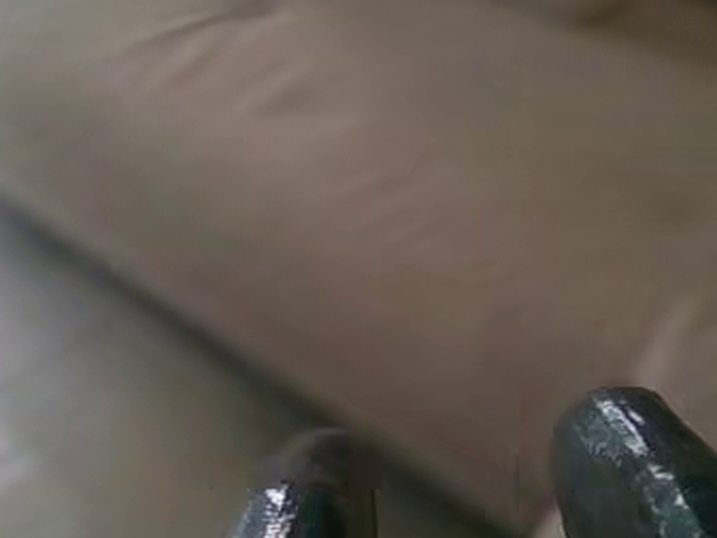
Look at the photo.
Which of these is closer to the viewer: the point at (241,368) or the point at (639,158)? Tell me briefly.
Going with the point at (639,158).
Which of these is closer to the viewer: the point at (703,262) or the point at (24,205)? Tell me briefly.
Going with the point at (703,262).
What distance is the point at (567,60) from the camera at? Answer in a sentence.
It's about 104.3 cm away.
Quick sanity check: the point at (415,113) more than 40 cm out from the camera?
Yep.
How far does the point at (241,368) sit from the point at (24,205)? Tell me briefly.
Around 31.7 cm, point to point.
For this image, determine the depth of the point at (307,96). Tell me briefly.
91.5 cm or so.
